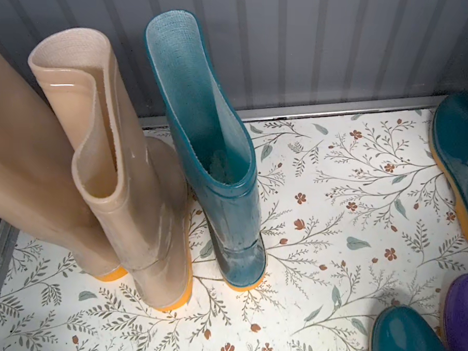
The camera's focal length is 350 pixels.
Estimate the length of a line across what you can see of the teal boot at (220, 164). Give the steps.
Real size: about 27.1 cm
Edge pixels: (164, 12), (262, 278)
Size in the image = sqrt((262 - 164)^2 + (278 - 12)^2) = 283 px
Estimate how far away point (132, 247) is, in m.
0.251
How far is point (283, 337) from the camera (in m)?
0.407
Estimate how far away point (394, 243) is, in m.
0.466
